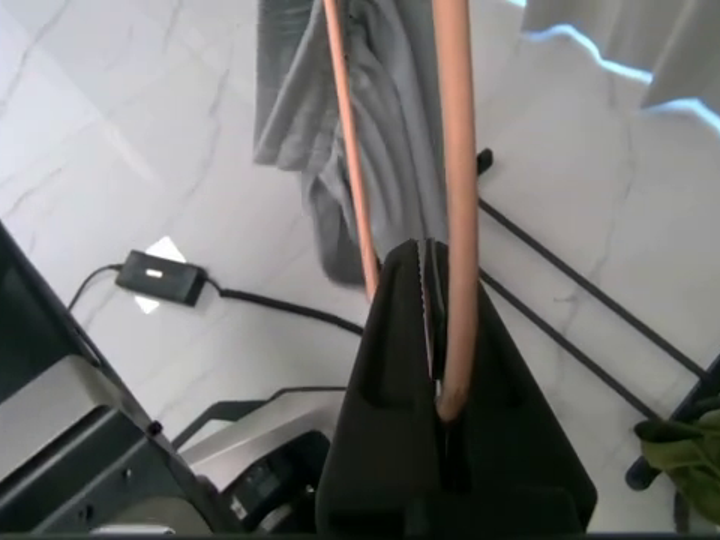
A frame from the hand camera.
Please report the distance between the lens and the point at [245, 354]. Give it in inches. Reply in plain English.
The point at [245, 354] is at a depth of 45.4 inches.
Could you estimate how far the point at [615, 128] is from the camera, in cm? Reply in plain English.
Measured from the camera, the point at [615, 128] is 124.7 centimetres away.
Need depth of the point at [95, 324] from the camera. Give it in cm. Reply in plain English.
The point at [95, 324] is at a depth of 123.1 centimetres.
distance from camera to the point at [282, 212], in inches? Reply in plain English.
From where the picture was taken, the point at [282, 212] is about 50.7 inches away.
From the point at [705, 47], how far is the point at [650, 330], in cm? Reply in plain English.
The distance from the point at [705, 47] to the point at [650, 330] is 67.6 centimetres.
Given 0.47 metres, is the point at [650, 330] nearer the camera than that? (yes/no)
no
